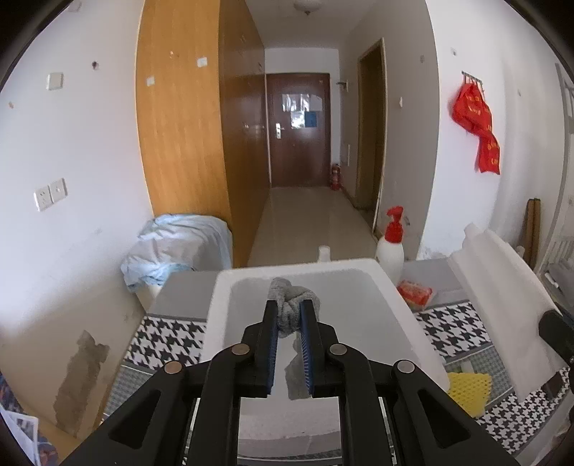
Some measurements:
Comparing the spot at column 367, row 243 with the spot at column 350, row 266, the nearer to the camera is the spot at column 350, row 266.
As the crow flies, the spot at column 380, row 146 to the spot at column 210, row 338 is 245cm.
Measured from the camera, the spot at column 138, row 199 is 116cm away.
The actual distance between the spot at column 367, row 243 and the spot at column 323, row 175 is close to 202cm.
Of the spot at column 246, row 167 and the spot at column 323, row 175, the more remote from the camera is the spot at column 323, row 175.
